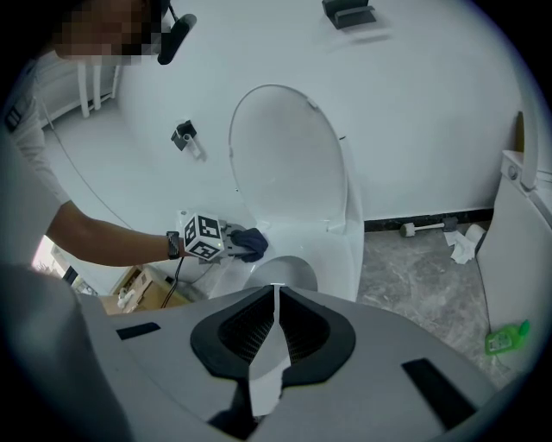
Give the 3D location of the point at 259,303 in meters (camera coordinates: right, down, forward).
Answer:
(-0.013, 0.057, 0.083)

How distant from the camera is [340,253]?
0.801 ft

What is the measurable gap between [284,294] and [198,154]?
1.036 m

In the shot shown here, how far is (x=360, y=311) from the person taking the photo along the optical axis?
6.1cm

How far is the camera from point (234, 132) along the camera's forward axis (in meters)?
0.344

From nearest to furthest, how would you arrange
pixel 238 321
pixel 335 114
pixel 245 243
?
1. pixel 238 321
2. pixel 245 243
3. pixel 335 114

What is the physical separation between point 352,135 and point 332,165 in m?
0.332

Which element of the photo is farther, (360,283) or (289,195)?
(360,283)

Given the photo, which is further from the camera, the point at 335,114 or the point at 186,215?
the point at 186,215

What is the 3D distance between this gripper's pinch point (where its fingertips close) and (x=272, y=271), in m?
0.318

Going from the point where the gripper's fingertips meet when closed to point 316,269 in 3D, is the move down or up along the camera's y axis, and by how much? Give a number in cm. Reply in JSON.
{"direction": "down", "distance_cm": 5.0}

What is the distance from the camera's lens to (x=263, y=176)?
1.240 ft

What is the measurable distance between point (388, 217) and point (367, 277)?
34.9cm

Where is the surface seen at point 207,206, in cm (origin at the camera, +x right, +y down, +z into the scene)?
(-71.9, -16.2, 122.9)

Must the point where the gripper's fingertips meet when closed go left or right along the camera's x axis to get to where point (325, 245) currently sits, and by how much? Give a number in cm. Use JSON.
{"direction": "right", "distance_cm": 11.4}

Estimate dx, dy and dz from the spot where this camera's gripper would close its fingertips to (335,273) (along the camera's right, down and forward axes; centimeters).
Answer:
(11.6, 4.3, 12.0)

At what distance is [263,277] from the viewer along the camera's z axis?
0.386m

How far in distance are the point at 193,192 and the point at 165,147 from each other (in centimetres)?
51.4

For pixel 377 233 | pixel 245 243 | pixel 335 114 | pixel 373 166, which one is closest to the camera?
pixel 245 243

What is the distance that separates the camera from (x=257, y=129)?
0.309 meters

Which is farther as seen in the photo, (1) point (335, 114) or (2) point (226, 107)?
(2) point (226, 107)

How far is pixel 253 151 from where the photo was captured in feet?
1.152

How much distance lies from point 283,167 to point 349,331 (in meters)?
0.352

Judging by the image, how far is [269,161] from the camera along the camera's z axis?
34.4 centimetres

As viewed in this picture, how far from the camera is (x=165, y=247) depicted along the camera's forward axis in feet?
0.768

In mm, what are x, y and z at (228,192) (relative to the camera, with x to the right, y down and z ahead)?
(-386, -237, 959)

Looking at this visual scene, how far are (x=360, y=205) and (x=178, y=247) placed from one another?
465 mm
